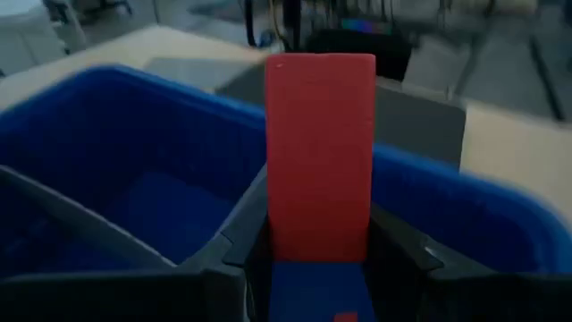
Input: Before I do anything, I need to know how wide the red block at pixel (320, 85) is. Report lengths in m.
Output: About 0.030 m
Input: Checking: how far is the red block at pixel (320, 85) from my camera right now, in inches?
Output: About 3.1 in
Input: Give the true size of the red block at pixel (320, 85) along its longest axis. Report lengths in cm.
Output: About 6.0 cm
